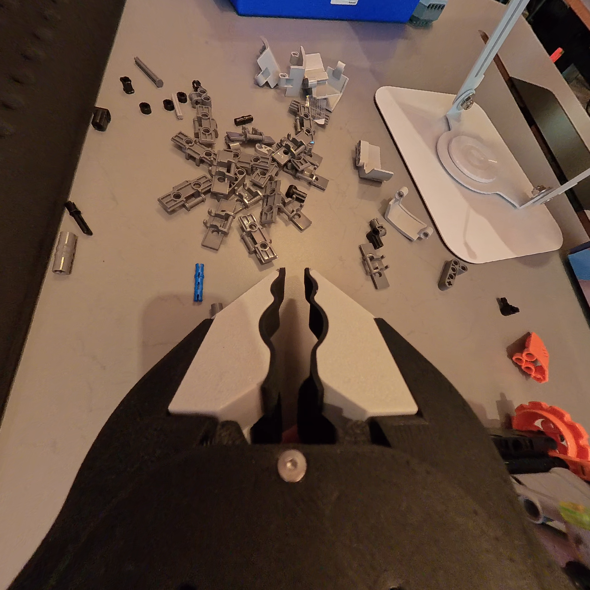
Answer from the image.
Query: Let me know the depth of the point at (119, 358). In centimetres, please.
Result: The camera is 13.0 centimetres from the point at (119, 358).
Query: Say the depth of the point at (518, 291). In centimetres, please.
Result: About 22.5 centimetres.
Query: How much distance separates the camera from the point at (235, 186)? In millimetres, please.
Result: It's about 178 millimetres away.
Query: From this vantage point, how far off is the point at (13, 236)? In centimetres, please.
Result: That's 12.3 centimetres.
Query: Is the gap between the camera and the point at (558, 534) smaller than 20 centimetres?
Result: yes
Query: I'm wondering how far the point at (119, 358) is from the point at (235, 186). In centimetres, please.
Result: They're about 13.1 centimetres apart.
